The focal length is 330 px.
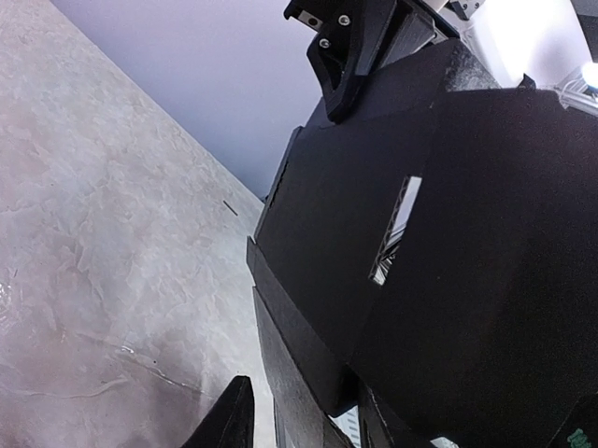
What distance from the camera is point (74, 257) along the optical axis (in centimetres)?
20.5

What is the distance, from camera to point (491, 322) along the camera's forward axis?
61mm

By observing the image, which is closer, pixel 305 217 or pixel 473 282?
pixel 473 282

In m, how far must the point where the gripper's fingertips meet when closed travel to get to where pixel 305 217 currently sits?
0.077

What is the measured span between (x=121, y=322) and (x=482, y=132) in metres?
0.241

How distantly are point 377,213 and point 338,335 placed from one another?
0.133ft

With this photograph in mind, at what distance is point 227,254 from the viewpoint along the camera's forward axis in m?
0.400

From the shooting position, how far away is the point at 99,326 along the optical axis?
0.190 meters

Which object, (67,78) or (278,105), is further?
(278,105)

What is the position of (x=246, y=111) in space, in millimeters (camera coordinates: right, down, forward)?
(-102, -214, 595)

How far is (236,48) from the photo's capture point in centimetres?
53.0

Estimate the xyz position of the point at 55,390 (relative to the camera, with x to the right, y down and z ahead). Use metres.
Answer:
(-0.138, 0.094, 0.134)

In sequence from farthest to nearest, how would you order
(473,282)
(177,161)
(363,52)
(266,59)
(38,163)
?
(266,59) → (177,161) → (38,163) → (363,52) → (473,282)

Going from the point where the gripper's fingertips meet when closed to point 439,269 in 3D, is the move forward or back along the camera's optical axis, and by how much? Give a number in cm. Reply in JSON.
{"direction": "back", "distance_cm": 1.9}

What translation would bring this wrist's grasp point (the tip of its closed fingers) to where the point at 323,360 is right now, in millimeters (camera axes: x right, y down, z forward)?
(7, -6, 9)

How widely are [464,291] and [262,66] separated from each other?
582mm

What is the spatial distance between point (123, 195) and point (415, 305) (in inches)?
12.07

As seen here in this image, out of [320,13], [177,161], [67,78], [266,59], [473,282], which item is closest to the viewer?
[473,282]

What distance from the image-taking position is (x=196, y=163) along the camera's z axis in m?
0.492

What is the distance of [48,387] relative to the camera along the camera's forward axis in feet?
0.429

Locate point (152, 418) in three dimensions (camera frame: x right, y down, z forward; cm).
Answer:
(-9.7, 12.8, 17.6)

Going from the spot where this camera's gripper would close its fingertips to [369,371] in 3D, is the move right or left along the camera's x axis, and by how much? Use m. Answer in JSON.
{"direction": "right", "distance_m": 0.018}

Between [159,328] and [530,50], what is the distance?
863 mm

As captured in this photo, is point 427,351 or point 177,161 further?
point 177,161

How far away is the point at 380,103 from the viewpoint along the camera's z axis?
12.1 centimetres

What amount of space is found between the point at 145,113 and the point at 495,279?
20.03 inches

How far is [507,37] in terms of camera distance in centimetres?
53.4
